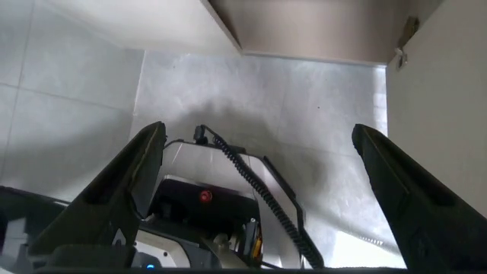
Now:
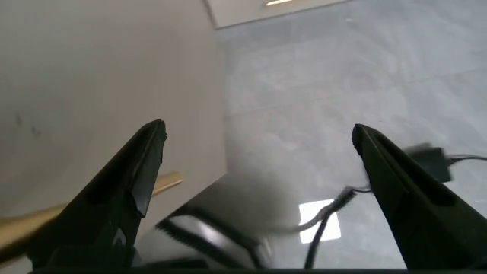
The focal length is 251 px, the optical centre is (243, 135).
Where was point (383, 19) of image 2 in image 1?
out of view
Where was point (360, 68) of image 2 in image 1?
out of view
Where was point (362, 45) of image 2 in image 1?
out of view
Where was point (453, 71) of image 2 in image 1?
out of view
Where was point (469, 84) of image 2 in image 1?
out of view
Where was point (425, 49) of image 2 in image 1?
out of view
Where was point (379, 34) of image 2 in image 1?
out of view
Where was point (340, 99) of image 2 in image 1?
out of view
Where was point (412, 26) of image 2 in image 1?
out of view
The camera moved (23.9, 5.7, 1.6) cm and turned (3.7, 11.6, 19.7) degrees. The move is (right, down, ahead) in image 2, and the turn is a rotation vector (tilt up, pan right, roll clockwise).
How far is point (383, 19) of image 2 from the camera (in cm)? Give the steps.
In image 1: out of view, so can't triangulate
Estimated depth ≈ 71.5 cm
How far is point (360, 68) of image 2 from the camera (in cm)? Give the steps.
In image 1: out of view, so can't triangulate
Estimated depth ≈ 71.2 cm
